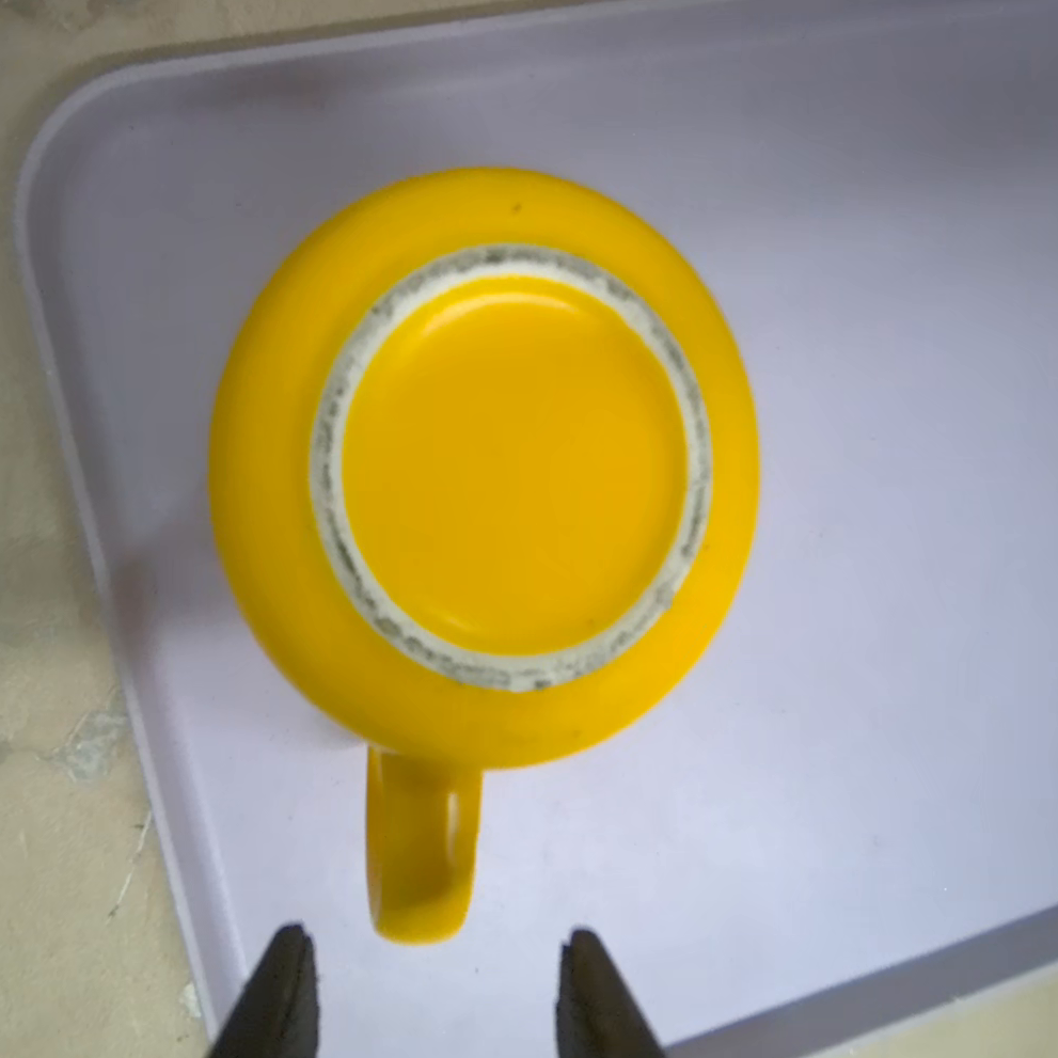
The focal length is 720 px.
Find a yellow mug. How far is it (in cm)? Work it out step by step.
Position in the image: (484, 427)
Opposite edges: (253, 631), (755, 418)
Size in the image = sqrt((755 - 253)^2 + (631 - 418)^2) = 545 px
Physical size ≈ 7.3 cm
Depth = focal length * physical size / size in the image = 720 * 7.3 / 545 = 9.6 cm
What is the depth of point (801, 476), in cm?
20.5
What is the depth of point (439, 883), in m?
0.113
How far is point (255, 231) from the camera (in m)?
0.177
